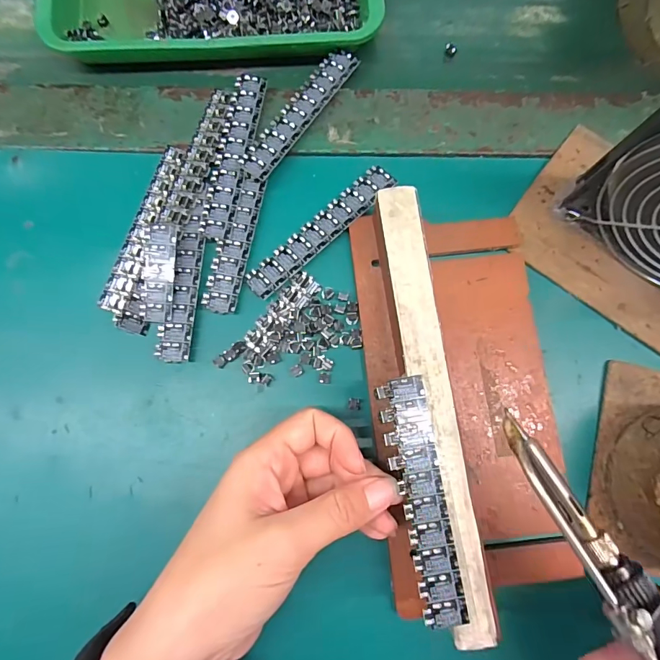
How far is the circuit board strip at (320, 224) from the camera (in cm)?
25.4
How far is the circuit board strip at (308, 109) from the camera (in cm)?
26.3
